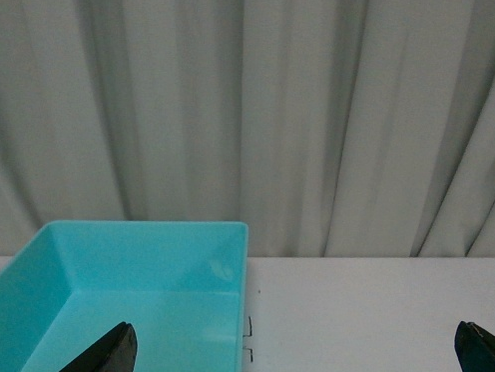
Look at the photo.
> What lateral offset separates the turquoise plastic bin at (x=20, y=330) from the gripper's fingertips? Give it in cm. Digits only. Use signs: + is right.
-25.2
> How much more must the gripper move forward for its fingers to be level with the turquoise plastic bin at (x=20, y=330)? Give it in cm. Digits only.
23.4
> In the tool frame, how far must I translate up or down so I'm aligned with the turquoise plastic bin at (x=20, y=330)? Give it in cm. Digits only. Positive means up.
-21.7
